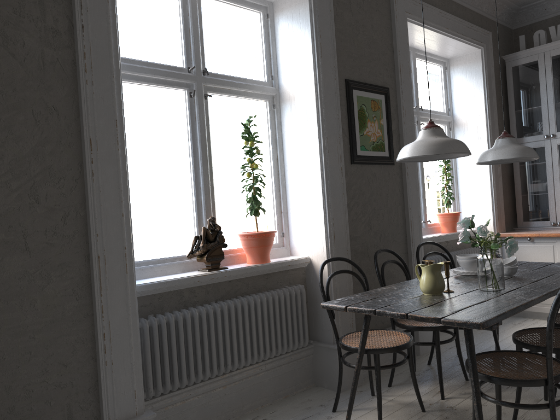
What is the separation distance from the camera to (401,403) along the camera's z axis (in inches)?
118

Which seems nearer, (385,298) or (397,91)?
(385,298)

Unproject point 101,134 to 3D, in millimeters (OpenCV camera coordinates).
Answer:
(-925, -351, 2247)

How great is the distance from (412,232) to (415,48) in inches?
79.8

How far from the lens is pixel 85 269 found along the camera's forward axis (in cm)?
220

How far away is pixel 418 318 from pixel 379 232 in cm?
156

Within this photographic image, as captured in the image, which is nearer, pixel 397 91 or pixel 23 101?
pixel 23 101

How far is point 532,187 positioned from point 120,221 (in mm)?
4381

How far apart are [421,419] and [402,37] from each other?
289 cm

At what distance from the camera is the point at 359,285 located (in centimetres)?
350

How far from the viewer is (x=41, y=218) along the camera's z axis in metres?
2.08

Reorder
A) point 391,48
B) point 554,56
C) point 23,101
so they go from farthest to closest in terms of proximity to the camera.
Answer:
point 554,56, point 391,48, point 23,101

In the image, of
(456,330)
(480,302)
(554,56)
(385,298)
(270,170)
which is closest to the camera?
(480,302)

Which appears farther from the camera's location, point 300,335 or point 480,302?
point 300,335

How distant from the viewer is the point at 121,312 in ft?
7.45

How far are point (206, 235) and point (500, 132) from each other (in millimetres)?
3719

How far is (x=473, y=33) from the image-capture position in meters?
4.86

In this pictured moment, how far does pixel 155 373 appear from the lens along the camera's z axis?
2557mm

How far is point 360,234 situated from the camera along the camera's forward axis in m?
3.54

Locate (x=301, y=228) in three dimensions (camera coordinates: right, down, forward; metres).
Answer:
(0.00, 0.13, 3.44)

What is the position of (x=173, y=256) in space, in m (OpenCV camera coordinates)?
(-0.77, 0.28, 2.94)

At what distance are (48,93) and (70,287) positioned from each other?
86 centimetres

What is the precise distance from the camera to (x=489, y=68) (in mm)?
5070
